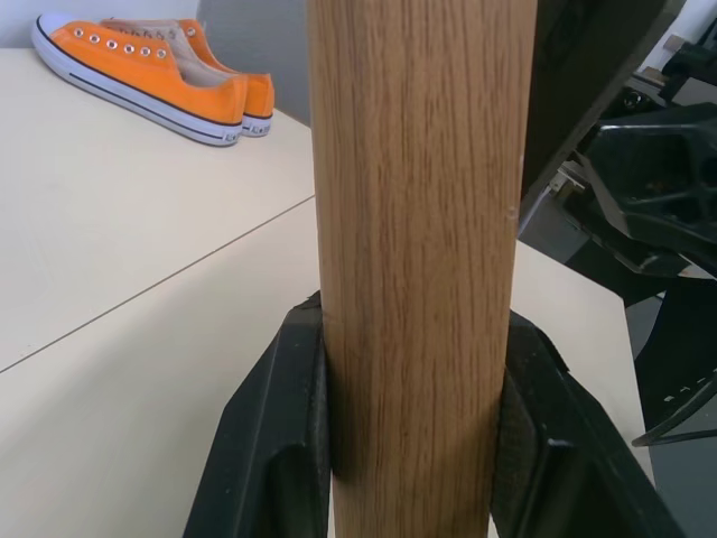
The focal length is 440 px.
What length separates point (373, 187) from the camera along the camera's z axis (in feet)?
0.211

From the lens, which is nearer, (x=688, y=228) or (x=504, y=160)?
(x=504, y=160)

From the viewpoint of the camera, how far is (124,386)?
23.0cm

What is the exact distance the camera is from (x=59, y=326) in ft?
0.791

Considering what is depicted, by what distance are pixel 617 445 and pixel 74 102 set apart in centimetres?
51.9

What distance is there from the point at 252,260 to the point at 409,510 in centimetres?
29.4

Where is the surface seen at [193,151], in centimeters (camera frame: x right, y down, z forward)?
(-16.5, -12.2, 44.5)

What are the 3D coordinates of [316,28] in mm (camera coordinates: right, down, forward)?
(-6, -36, 65)

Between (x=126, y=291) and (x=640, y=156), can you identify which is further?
(x=126, y=291)

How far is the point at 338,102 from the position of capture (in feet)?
0.214

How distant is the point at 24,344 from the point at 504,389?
0.817 feet

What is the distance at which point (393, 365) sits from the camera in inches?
2.67

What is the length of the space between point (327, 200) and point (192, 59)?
1.560 feet

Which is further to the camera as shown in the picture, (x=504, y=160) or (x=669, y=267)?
(x=669, y=267)

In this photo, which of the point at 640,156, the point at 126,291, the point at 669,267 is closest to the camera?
the point at 640,156

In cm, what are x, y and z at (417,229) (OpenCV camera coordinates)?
(0.9, -0.6, 6.5)

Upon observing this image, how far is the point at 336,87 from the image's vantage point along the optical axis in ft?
0.213

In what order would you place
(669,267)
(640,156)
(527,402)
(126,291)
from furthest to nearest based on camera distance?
(126,291) → (669,267) → (640,156) → (527,402)

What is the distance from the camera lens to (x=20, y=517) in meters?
0.173

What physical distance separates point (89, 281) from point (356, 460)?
0.259 meters

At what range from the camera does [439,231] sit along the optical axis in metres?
0.065

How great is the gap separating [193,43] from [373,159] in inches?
19.79

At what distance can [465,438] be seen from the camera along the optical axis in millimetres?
71
